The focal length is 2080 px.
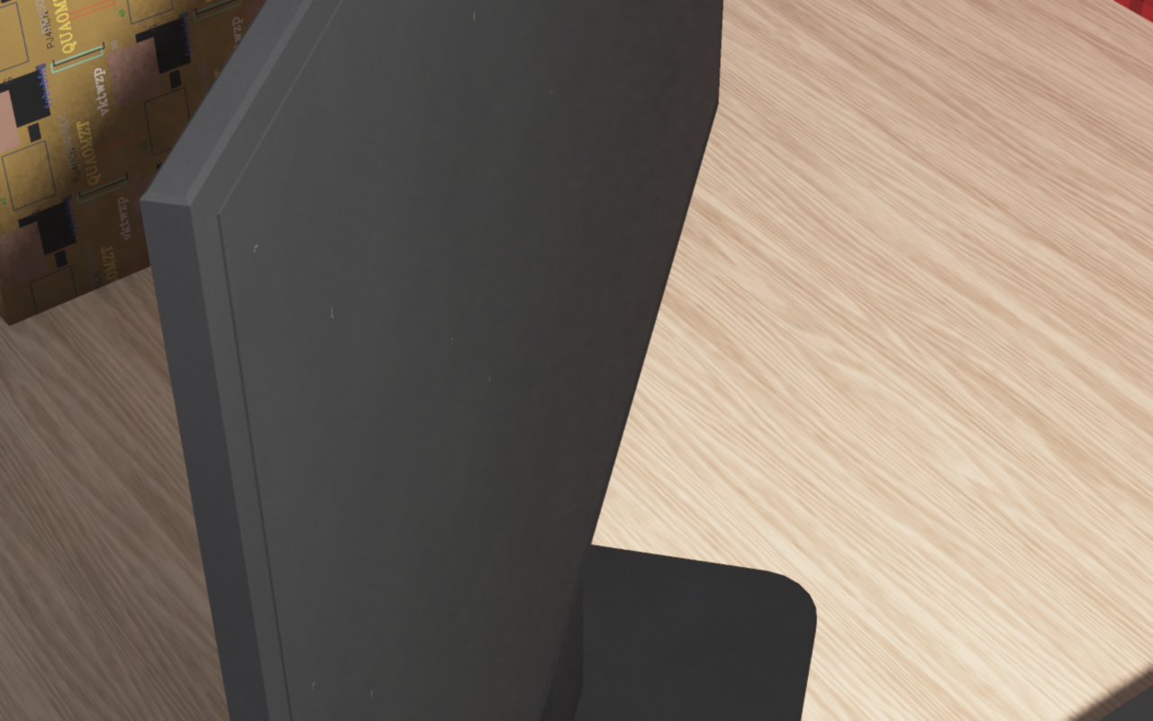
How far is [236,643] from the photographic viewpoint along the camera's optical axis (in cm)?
37.3

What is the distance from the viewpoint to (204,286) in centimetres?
31.9

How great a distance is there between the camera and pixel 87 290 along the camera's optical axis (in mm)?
1076

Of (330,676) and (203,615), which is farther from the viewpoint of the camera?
(203,615)

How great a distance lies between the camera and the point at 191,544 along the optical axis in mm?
939

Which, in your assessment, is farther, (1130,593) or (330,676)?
(1130,593)

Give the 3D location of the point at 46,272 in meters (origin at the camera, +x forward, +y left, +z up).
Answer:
(1.053, 0.269, 0.045)

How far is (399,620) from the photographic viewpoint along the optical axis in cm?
47.6

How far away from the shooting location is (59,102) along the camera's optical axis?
3.293 ft

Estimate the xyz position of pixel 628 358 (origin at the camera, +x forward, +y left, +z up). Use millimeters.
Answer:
(792, -20, 1)

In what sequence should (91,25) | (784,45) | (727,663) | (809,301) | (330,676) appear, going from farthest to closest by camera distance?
(784,45), (809,301), (91,25), (727,663), (330,676)

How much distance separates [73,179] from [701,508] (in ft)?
1.164

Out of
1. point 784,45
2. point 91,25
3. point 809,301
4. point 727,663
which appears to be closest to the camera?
point 727,663

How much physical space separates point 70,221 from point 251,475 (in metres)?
0.724

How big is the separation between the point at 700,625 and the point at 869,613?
0.077 meters

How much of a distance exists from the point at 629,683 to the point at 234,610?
0.510 m

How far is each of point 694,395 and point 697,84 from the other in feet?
0.602

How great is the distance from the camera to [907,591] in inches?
36.00

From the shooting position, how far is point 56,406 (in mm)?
1010

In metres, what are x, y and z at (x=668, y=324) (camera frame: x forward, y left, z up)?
(1.056, -0.047, 0.018)

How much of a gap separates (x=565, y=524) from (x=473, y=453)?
16.7 cm

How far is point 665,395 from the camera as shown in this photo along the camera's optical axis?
3.329 ft

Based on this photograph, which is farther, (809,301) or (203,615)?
(809,301)
